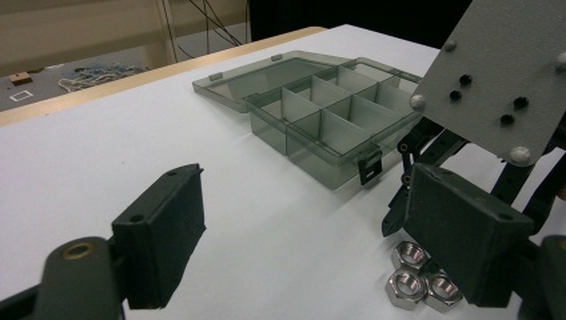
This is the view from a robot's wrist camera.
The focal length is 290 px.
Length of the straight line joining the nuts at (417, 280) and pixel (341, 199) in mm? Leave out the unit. 90
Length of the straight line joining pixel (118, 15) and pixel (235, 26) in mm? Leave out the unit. 792
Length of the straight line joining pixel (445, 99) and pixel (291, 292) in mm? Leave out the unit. 146
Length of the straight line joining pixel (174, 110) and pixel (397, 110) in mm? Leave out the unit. 274
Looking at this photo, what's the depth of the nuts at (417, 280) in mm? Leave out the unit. 182
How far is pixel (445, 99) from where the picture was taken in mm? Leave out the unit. 115
